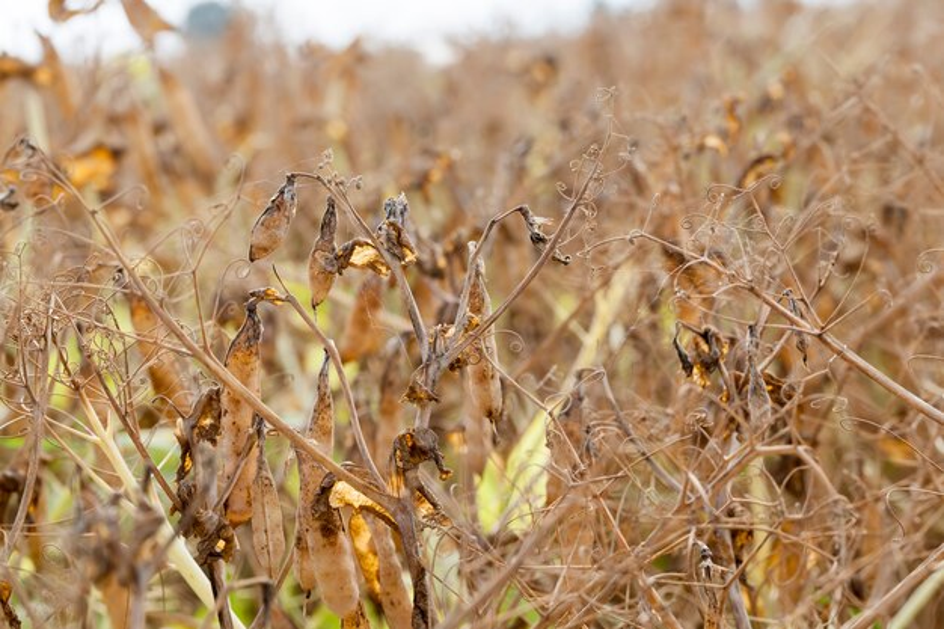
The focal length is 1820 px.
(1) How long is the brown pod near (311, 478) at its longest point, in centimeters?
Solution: 6.3 cm end to end.
